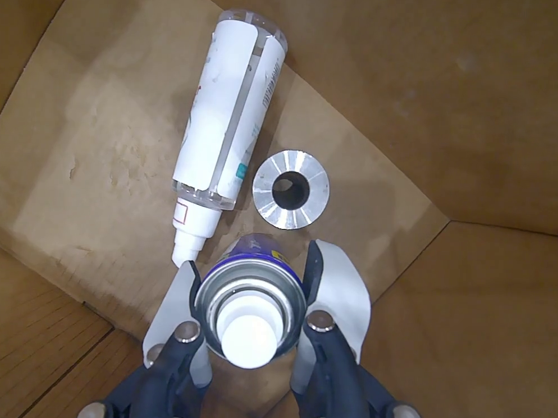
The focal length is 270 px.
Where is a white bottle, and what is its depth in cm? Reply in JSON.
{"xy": [227, 122], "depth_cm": 13.6}
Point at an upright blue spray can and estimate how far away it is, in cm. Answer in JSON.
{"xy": [247, 304], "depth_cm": 8.8}
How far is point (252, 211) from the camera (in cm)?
18.5
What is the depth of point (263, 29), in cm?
12.6
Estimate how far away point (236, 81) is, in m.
0.131
